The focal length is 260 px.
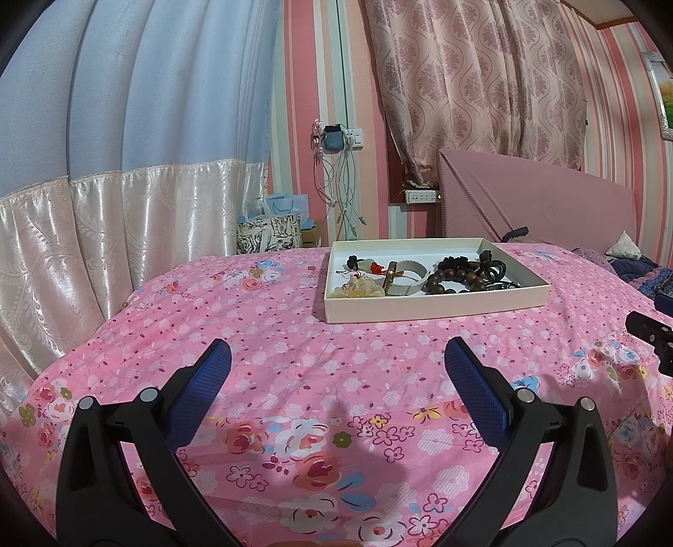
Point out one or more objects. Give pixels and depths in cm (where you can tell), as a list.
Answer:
- pale yellow ornament [358, 290]: 33.2 cm
- shallow cream tray [433, 306]: 29.5 cm
- pink headboard [539, 206]: 100.9 cm
- white bangle [410, 276]

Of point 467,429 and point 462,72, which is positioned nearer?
point 467,429

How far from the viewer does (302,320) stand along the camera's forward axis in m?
0.316

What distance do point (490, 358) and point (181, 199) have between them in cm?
67.0

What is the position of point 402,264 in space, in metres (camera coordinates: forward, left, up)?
(0.396, -0.103, 0.007)

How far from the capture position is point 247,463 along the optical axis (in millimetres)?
134

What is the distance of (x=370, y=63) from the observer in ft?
2.991

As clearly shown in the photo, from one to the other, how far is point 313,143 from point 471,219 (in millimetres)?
781

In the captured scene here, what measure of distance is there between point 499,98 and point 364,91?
27.25 inches

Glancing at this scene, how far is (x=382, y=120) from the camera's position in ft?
3.336

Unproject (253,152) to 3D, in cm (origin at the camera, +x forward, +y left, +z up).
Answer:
(104.6, 37.0, 52.4)

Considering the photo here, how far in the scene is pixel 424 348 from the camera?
252 millimetres

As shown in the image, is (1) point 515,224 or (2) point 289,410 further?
(1) point 515,224

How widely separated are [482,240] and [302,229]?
64.3 cm

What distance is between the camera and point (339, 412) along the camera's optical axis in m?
0.183

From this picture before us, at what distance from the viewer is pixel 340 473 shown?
13.0 centimetres

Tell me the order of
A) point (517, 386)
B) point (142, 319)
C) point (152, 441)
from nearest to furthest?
point (152, 441), point (517, 386), point (142, 319)

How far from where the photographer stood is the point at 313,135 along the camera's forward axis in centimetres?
104.9
